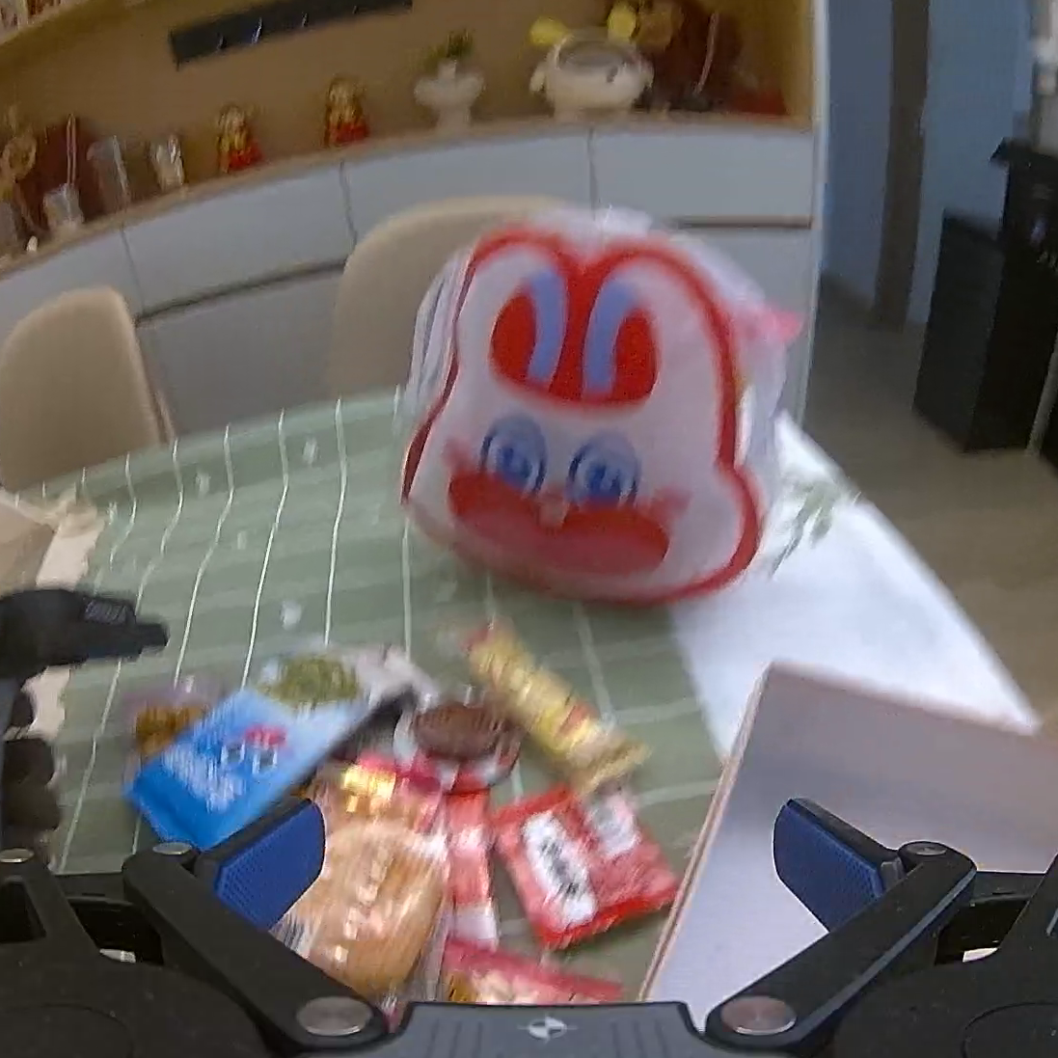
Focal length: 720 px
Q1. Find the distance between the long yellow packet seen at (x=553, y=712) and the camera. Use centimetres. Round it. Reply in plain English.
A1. The long yellow packet seen at (x=553, y=712) lies at roughly 34 centimeters from the camera.

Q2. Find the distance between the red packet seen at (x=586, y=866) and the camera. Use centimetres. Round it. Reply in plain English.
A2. The red packet seen at (x=586, y=866) lies at roughly 29 centimeters from the camera.

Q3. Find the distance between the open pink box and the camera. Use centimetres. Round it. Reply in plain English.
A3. The open pink box lies at roughly 28 centimeters from the camera.

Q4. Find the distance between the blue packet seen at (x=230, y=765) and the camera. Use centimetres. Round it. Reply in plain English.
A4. The blue packet seen at (x=230, y=765) lies at roughly 31 centimeters from the camera.

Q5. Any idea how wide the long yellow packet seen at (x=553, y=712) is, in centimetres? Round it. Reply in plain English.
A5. For the long yellow packet seen at (x=553, y=712), the width is 3 centimeters.

